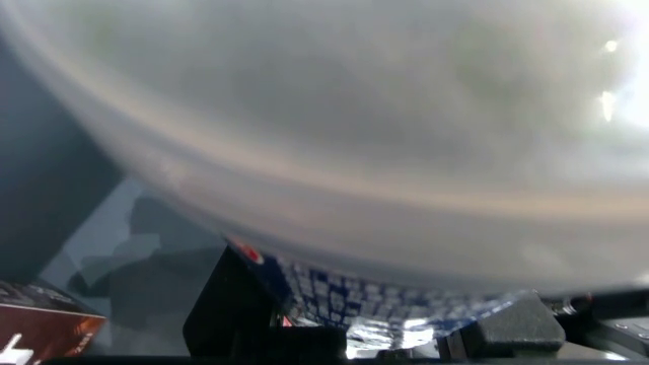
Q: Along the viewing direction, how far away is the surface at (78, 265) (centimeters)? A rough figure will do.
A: about 18 cm
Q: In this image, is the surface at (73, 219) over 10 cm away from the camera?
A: yes
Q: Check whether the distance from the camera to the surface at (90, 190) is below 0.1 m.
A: no
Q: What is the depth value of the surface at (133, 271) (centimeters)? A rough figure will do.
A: about 19 cm
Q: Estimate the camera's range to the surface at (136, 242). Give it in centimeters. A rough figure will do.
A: about 20 cm
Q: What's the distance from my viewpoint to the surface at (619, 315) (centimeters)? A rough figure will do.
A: about 30 cm
